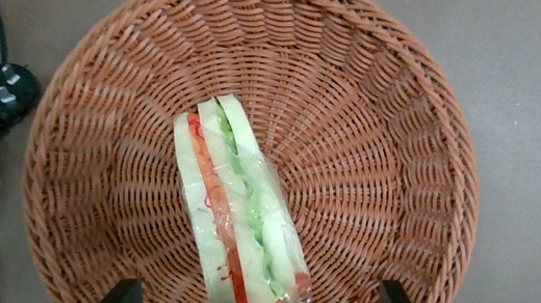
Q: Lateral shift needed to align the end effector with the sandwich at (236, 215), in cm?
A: 1.9 cm left
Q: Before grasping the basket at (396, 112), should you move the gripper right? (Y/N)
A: Y
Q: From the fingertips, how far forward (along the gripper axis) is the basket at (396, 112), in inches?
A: 5.1 in
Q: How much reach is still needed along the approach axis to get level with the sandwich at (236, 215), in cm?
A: 5.9 cm
